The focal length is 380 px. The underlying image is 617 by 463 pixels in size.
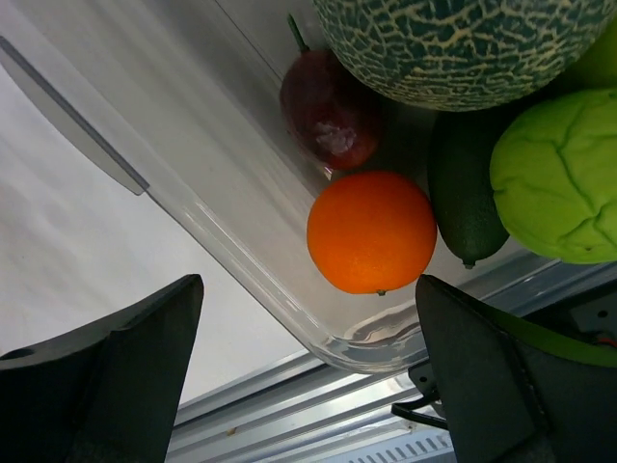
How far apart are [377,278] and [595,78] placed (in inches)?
5.05

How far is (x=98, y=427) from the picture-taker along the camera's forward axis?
0.078 metres

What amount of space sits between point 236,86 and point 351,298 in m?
0.178

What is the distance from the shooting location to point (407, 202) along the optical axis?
19.9 centimetres

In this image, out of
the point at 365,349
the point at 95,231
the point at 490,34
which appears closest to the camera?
the point at 490,34

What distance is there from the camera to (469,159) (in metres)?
0.183

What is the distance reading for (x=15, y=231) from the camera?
0.330 meters

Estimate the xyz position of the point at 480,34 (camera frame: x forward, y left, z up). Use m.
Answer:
(0.105, -0.047, 0.056)

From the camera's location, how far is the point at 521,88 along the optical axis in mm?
122

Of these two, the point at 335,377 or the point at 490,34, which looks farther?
the point at 335,377

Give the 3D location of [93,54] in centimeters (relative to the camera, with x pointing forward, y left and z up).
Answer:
(24.9, 14.7, 12.1)

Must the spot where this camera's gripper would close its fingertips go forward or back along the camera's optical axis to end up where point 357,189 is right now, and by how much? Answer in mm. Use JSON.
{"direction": "forward", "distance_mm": 55}

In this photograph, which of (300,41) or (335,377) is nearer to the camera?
(300,41)

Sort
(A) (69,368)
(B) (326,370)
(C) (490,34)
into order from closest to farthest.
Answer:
(A) (69,368)
(C) (490,34)
(B) (326,370)

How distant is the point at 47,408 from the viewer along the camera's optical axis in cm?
6.3

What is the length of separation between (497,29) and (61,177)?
0.318 m

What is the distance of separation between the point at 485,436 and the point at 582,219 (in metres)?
0.087

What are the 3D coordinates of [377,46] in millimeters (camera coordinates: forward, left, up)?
(120, -21, 60)

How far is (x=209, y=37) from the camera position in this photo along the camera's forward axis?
0.232 m

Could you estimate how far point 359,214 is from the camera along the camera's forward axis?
0.656 feet

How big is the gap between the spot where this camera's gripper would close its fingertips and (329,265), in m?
0.066

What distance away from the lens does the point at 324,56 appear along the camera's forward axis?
19.1 cm

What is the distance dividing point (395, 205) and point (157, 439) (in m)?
0.145

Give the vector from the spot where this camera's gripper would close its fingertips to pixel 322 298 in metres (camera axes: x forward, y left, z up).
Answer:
(0.158, -0.010, -0.032)

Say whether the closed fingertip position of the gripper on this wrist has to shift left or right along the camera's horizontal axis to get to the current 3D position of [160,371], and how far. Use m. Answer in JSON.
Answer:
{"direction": "left", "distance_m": 0.043}

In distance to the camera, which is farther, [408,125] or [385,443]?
[385,443]

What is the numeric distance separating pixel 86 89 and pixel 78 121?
1.5 centimetres
